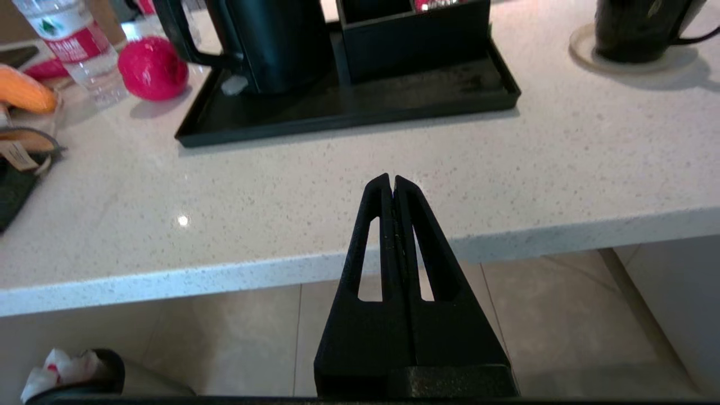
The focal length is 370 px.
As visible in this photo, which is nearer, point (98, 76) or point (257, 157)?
point (257, 157)

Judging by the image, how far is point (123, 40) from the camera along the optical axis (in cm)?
61.3

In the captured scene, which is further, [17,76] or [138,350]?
[138,350]

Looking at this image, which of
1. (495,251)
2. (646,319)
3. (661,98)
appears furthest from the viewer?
(646,319)

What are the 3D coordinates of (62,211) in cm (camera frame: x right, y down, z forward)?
(-30.1, 0.1, 36.4)

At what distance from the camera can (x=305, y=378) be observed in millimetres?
1059

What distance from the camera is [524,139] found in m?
0.334

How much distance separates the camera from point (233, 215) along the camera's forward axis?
326 millimetres

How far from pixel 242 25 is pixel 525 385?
1038mm

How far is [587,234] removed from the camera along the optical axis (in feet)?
0.912

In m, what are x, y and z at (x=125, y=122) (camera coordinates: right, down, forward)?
(-0.300, -0.111, 0.459)

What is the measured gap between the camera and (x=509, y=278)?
114.6cm

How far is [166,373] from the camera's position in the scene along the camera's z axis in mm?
1119

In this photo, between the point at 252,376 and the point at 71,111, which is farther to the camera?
the point at 252,376

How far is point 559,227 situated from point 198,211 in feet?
0.997

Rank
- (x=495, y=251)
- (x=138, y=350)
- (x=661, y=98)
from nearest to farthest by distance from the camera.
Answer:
1. (x=495, y=251)
2. (x=661, y=98)
3. (x=138, y=350)

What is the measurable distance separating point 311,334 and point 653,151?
102.5cm

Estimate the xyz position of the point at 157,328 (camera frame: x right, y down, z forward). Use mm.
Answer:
(-688, 397, 1221)

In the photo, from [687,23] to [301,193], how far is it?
15.52 inches

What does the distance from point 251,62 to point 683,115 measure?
42.6cm

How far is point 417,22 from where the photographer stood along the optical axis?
39.8cm

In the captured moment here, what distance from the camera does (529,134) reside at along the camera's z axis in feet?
1.106

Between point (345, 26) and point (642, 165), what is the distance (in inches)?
12.29
